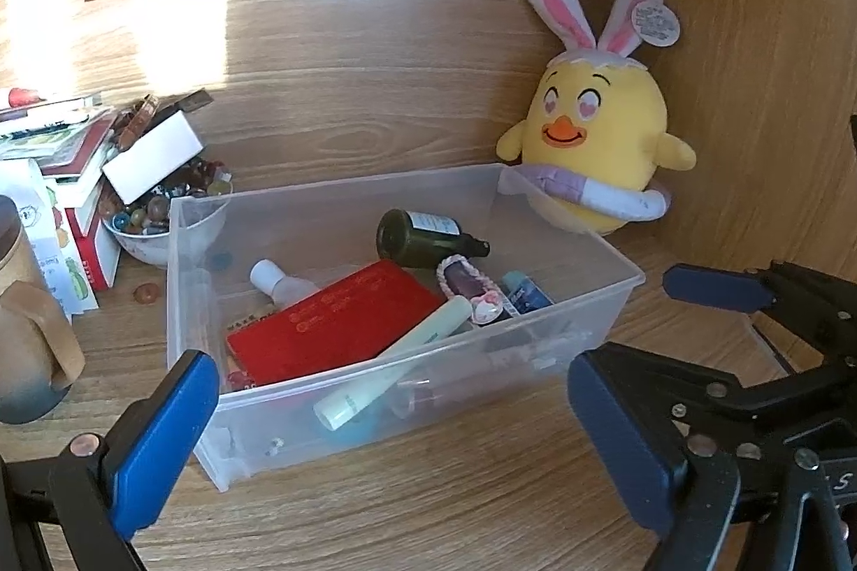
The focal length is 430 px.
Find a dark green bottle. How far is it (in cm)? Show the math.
Position in the image: (423, 238)
Opposite edges: (429, 270), (437, 215)
Apparent span = sqrt((437 - 429)^2 + (270 - 215)^2) = 56 px
Physical span ≈ 4.0 cm
Distance = focal length * physical span / apparent span = 430 * 4.0 / 56 = 30.7 cm
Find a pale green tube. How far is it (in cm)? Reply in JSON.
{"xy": [390, 374], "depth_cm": 16.9}
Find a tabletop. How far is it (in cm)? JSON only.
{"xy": [394, 548], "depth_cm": 15.8}
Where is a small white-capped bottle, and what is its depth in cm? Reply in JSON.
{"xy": [272, 272], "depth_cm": 28.4}
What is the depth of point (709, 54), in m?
0.301
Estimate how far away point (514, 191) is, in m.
0.331
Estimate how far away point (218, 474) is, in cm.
16.4
